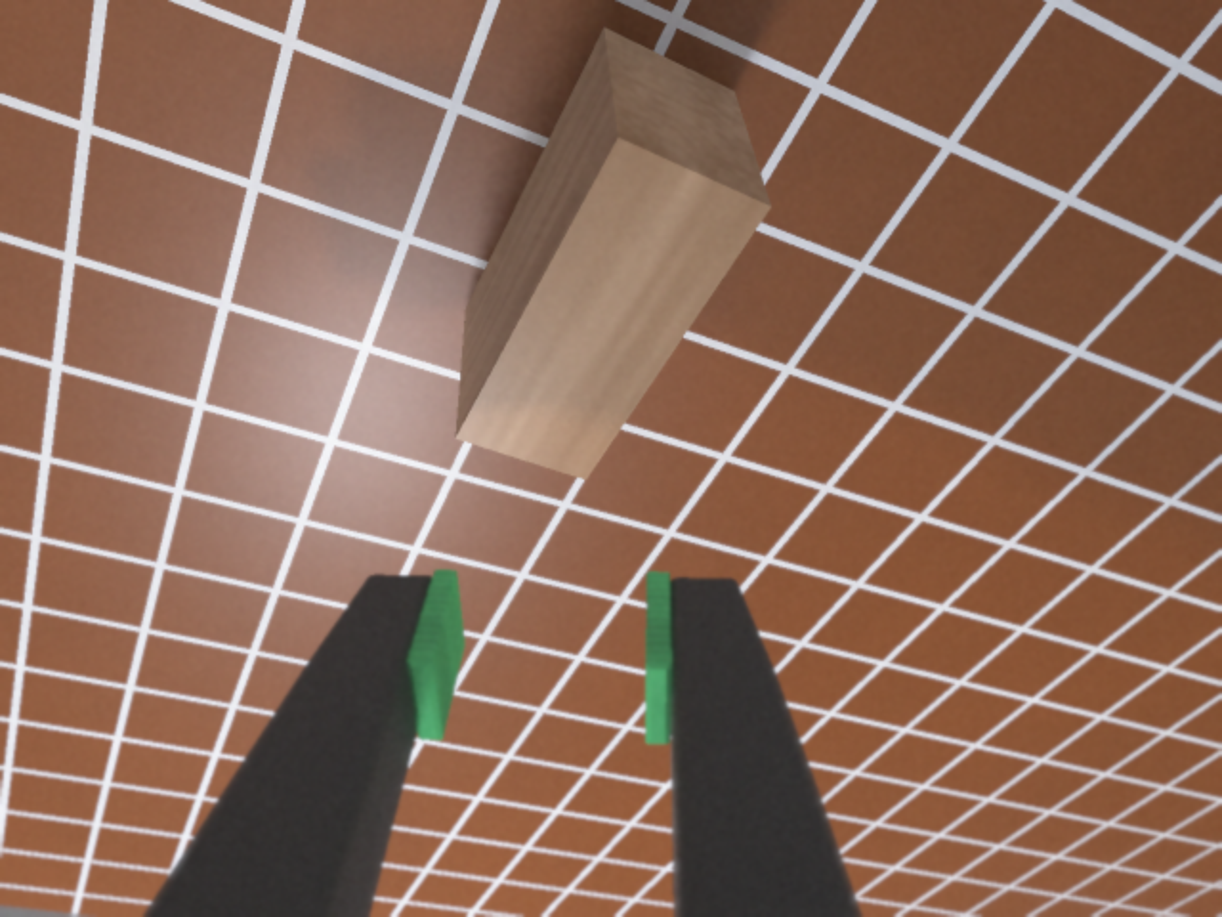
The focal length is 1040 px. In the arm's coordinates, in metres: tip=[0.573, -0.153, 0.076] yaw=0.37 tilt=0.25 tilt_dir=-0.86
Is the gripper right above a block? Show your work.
Block: at (606, 256)
Where the gripper would land: (548, 310)
Offset right in the picture ≈ 0.009 m
Offset up in the picture ≈ 0.008 m
Picture right, in the arm's axes = (cos(yaw), sin(yaw)) = (cos(0.37), sin(0.37)) = (0.932, 0.362)
Picture up, in the arm's axes = (-sin(yaw), cos(yaw)) = (-0.362, 0.932)
Move = offset right × picture right + offset up × picture up = 0.009 × (0.932, 0.362) + 0.008 × (-0.362, 0.932) = (0.005, 0.011) m
Goal = tip + move = (0.573, -0.153) + (0.005, 0.011) = (0.578, -0.142) m
Distance to move = √(0.005² + 0.011²) = 0.012 m
Lined up (within 0.02 m)? 0.012 < 0.02, so yes
